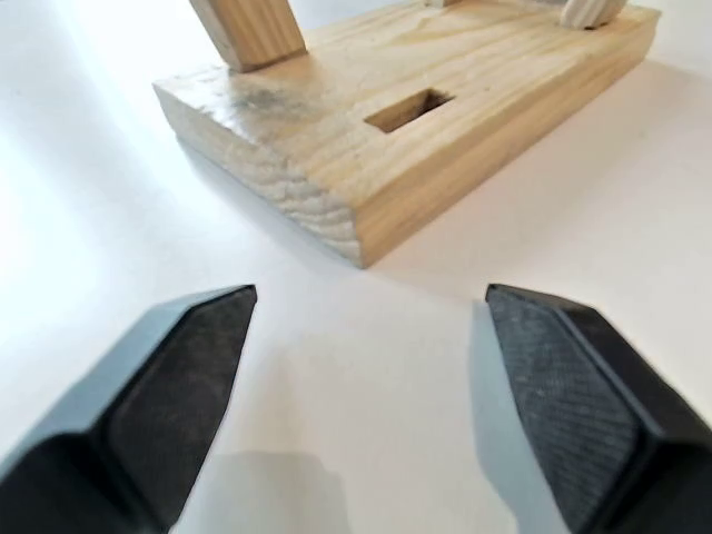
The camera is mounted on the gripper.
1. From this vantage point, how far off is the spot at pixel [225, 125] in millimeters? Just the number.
134
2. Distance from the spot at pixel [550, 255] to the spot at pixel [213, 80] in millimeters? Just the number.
167
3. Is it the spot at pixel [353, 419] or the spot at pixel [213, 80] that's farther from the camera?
spot at pixel [213, 80]
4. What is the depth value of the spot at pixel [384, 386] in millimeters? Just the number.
94
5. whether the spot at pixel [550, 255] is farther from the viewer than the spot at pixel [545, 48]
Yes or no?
No
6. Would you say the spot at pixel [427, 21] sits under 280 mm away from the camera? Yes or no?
Yes
